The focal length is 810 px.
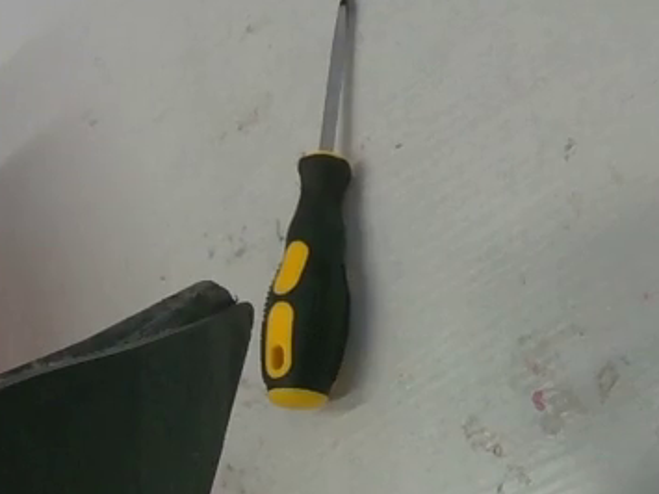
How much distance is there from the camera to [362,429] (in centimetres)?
24.7

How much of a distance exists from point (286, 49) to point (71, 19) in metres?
0.153

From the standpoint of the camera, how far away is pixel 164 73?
0.360 meters

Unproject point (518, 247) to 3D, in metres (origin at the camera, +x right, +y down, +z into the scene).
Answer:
(0.055, 0.000, 0.230)

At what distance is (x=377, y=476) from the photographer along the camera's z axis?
239 millimetres

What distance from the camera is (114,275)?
340mm

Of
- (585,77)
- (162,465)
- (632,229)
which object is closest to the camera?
(162,465)

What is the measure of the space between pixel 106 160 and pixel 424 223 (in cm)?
16.9

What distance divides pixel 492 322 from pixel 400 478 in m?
0.052

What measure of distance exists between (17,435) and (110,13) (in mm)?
345

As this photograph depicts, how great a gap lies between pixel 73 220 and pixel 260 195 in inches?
4.15

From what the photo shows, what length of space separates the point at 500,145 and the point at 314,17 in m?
0.107

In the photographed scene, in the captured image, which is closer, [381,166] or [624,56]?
[624,56]

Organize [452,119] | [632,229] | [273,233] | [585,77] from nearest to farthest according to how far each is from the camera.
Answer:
1. [632,229]
2. [585,77]
3. [452,119]
4. [273,233]

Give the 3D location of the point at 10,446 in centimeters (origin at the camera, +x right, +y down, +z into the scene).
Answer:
(-3.0, 1.9, 8.5)

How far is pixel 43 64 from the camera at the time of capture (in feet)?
1.387

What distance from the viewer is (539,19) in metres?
0.248

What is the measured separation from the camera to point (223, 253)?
1.002ft

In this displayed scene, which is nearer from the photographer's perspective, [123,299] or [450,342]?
[450,342]

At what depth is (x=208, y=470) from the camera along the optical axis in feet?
0.457

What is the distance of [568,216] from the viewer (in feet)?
0.731

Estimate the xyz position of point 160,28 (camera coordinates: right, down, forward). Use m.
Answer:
(-0.073, -0.097, 0.372)
